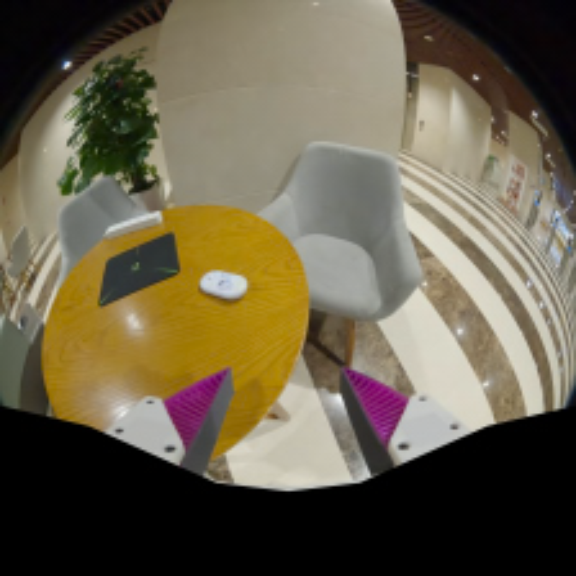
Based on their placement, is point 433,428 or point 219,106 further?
point 219,106

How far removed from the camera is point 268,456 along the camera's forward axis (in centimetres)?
87.8

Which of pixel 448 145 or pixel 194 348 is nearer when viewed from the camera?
pixel 194 348

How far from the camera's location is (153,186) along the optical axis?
63.70 inches

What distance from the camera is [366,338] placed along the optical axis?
4.377 ft

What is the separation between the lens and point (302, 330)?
0.385 metres

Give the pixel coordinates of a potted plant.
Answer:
(111, 117)

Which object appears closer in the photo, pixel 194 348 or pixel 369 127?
pixel 194 348

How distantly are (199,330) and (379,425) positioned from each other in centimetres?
36.0

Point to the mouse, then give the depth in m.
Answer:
(225,284), 0.431 m

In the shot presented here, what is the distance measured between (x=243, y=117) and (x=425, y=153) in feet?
21.512

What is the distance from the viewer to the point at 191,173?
3.161 ft

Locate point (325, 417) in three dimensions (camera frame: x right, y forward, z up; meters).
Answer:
(0.191, 1.017, -0.677)

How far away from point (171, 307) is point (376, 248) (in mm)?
910

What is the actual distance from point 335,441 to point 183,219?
3.880 ft

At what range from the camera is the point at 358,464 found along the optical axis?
0.821 meters

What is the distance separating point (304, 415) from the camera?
3.379 ft

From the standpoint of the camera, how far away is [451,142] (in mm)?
3806

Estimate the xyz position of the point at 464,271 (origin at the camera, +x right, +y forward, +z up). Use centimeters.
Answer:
(182.7, 179.9, 16.6)

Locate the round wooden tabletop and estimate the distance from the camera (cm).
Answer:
[117,361], 32.1 cm
